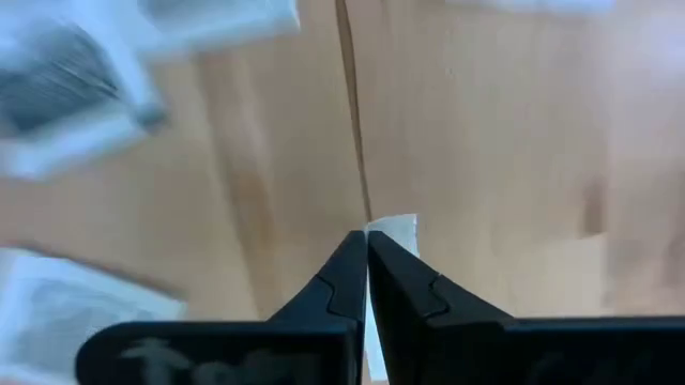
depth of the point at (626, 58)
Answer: About 11cm.
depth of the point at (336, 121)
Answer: About 11cm.
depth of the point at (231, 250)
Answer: About 12cm.
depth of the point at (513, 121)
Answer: About 12cm.
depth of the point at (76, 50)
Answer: About 10cm.
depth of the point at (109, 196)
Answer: About 11cm.
